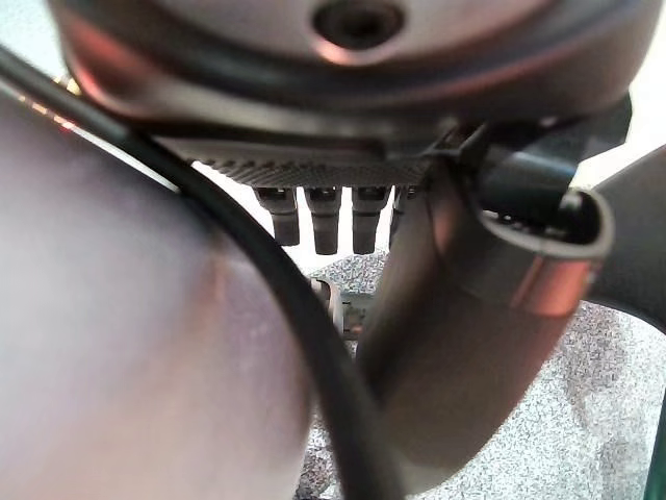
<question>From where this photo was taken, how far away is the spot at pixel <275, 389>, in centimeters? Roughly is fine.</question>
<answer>8 centimeters</answer>
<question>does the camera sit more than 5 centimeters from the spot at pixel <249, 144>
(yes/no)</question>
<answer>yes</answer>
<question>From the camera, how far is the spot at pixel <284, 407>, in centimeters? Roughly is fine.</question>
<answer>8 centimeters</answer>
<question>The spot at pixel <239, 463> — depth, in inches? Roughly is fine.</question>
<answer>3 inches</answer>
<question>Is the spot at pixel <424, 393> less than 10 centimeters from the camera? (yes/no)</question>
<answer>yes</answer>
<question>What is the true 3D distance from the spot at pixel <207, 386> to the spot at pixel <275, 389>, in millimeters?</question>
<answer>20 millimeters</answer>
